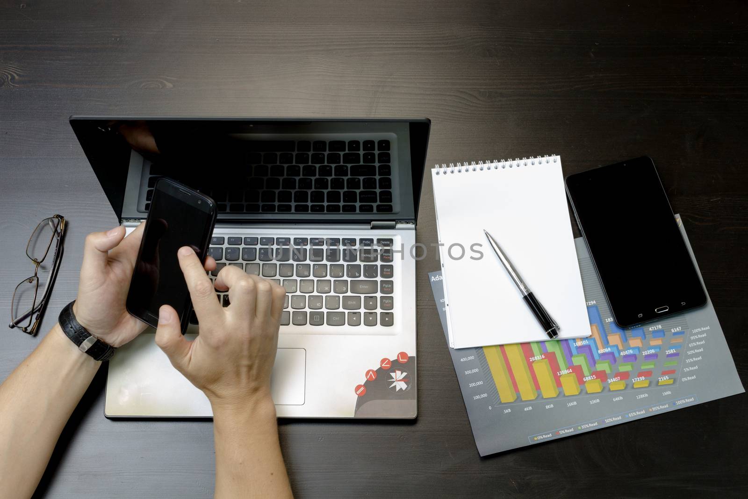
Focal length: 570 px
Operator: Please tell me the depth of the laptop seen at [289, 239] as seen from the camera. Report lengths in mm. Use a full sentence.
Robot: In this image, the depth of the laptop seen at [289, 239] is roughly 589 mm.
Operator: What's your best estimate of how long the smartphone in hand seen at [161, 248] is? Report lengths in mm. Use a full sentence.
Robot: In real life, the smartphone in hand seen at [161, 248] is about 133 mm long.
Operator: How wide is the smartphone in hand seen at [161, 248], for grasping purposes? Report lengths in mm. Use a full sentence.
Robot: The span of the smartphone in hand seen at [161, 248] from edge to edge is 61 mm.
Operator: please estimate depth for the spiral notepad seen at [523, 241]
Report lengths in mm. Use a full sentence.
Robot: In this image, the depth of the spiral notepad seen at [523, 241] is roughly 605 mm.
